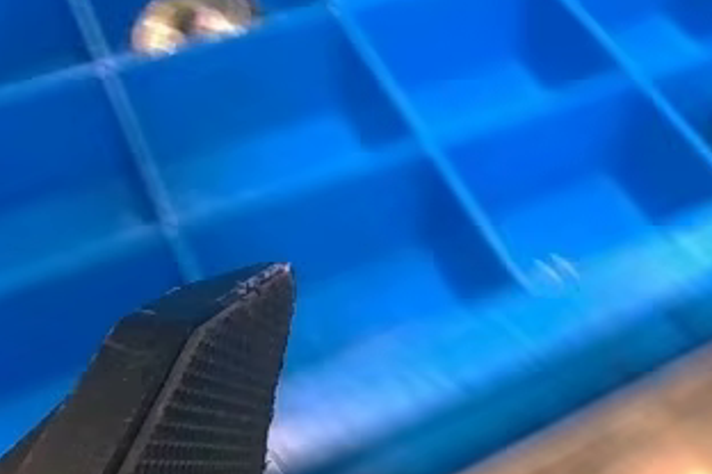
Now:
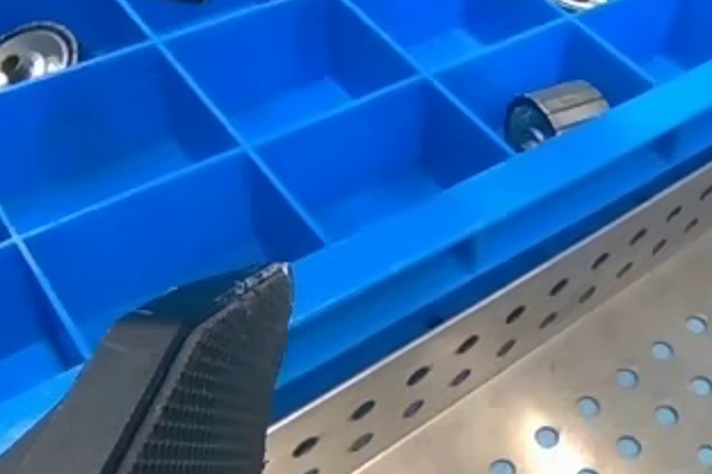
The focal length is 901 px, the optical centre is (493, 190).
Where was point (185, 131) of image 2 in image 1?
[361, 114]
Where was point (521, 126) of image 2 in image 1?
out of view
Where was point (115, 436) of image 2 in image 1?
on the gripper
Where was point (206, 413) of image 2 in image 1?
on the gripper
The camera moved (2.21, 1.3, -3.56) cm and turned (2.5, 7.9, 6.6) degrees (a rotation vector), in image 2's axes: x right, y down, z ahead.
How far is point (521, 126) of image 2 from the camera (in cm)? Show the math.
Same point in image 1: out of view, so can't triangulate
Estimated depth ~ 29.4 cm
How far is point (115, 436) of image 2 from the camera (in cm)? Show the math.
Same point in image 1: it moves with the camera, so can't triangulate
Estimated depth ~ 6.5 cm
